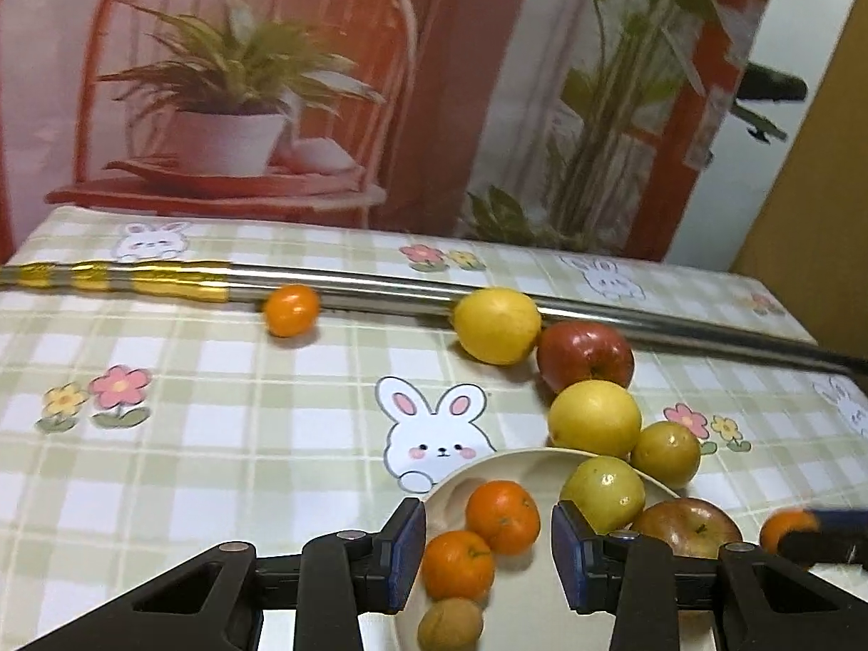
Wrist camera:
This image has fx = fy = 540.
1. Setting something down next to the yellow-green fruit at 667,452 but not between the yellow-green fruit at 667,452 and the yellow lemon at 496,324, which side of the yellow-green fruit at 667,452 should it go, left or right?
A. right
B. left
A
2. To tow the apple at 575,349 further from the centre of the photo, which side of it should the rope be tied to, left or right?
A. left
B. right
B
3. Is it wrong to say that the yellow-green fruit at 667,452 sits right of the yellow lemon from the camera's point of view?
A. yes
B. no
B
